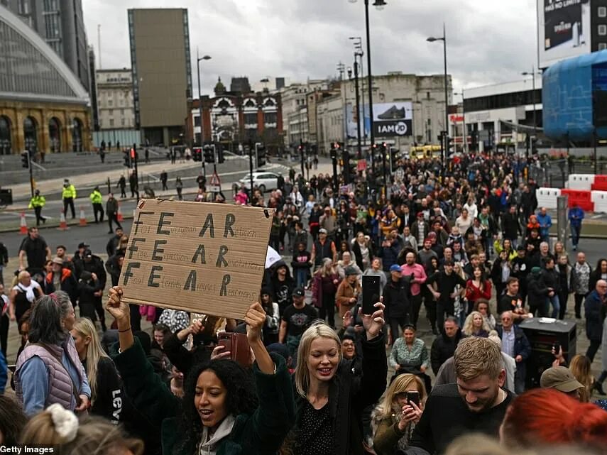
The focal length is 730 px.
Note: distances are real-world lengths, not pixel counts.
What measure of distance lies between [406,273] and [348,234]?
27.1 ft

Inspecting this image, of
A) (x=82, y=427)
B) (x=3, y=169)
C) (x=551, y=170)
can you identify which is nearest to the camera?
(x=82, y=427)

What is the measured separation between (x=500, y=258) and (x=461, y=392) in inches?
378

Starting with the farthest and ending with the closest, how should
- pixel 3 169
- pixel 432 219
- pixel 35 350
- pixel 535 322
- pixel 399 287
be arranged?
pixel 3 169, pixel 432 219, pixel 399 287, pixel 535 322, pixel 35 350

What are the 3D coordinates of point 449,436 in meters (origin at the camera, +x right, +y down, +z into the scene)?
(0.75, 1.08, 3.76)

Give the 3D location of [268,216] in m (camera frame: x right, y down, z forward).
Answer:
(-0.21, -0.07, 4.21)

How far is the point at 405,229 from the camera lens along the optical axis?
16.2 meters

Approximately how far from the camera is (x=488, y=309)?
8961 millimetres

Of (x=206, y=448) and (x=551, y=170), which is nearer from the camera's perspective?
(x=206, y=448)

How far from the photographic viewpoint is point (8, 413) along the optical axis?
10.5 ft

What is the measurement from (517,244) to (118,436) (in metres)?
18.1

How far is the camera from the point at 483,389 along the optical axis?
372cm

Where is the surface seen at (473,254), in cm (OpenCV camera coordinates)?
(307, 49, 1319)

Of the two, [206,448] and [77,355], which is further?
[77,355]

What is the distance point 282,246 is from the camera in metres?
22.0

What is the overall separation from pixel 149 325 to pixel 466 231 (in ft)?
24.6

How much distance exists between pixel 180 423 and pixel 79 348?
166cm

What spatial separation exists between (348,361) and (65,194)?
31.5 metres

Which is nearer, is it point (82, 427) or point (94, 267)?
point (82, 427)

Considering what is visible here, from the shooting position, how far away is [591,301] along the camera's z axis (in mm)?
10331

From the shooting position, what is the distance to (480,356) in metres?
3.75

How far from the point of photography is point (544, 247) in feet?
41.8

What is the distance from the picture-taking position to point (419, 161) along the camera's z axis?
5525 centimetres
